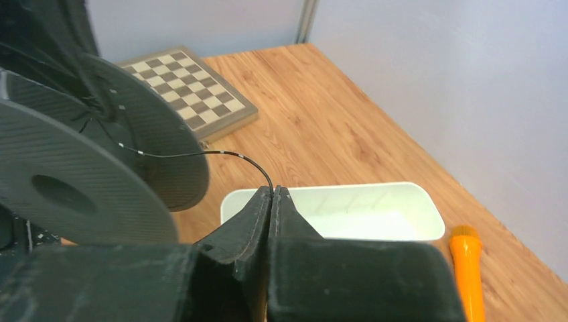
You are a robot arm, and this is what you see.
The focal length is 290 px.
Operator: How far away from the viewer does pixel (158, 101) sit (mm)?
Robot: 220 mm.
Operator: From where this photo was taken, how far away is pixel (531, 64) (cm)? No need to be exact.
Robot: 46 cm.
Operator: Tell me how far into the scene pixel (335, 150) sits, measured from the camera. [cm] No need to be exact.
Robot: 61 cm.
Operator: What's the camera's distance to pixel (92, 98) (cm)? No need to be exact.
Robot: 22 cm.
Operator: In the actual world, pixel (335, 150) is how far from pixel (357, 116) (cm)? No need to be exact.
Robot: 14 cm.
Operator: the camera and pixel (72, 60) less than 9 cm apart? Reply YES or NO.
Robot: NO.
